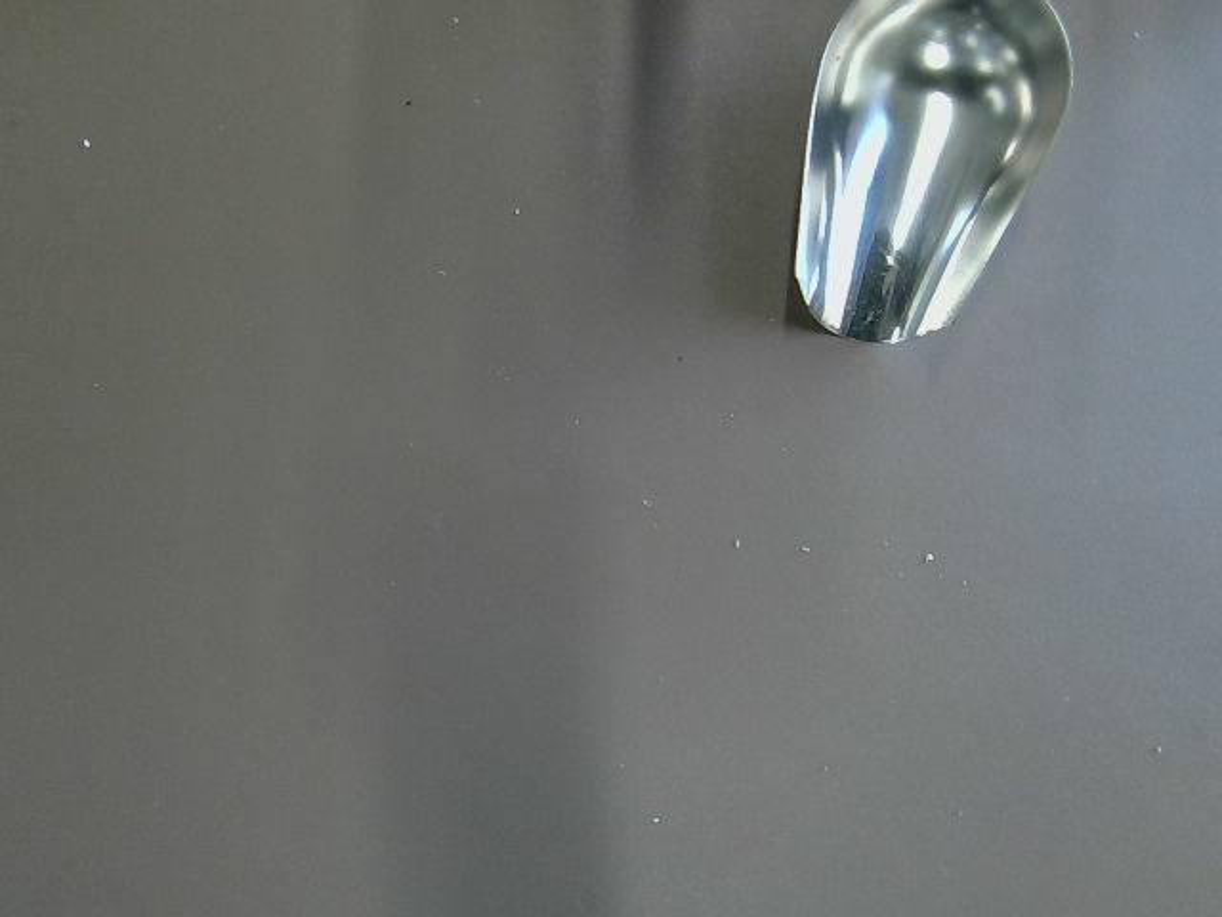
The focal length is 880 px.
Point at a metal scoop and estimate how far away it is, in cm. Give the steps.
Location: (930, 163)
Edges: (804, 153), (1029, 179)
Size in the image = sqrt((1029 - 804)^2 + (179 - 153)^2) = 226 px
Real size: about 9.2 cm
Depth = focal length * real size / size in the image = 880 * 9.2 / 226 = 35.8 cm
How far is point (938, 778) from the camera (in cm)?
36.9
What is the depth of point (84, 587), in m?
0.389
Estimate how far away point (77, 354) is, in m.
0.396
